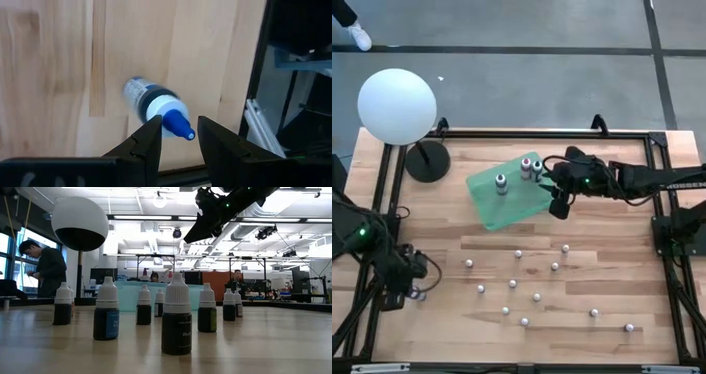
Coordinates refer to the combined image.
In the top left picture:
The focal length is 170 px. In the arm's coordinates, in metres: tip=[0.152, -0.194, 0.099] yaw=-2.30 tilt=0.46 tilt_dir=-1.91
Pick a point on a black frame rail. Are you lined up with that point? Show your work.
Black frame rail: at (256, 76)
Spot straight below the gripper: (182, 124)
Offset right in the image: about 0.191 m
Offset up in the image: about 0.018 m
Image right, in the arm's axes = (cos(yaw), sin(yaw)) = (cos(-2.30), sin(-2.30)) = (-0.666, -0.746)
Image up, in the arm's axes = (-sin(yaw), cos(yaw)) = (0.746, -0.666)
Move = offset right * image right + offset up * image up = 0.191 * (-0.666, -0.746) + 0.018 * (0.746, -0.666) = (-0.114, -0.154) m
Goal = tip + move = (0.152, -0.194) + (-0.114, -0.154) = (0.038, -0.348) m
Distance to move = sqrt((-0.114)^2 + (-0.154)^2) = 0.192 m
Lined up (within 0.02 m)? 0.192 >= 0.02, so no
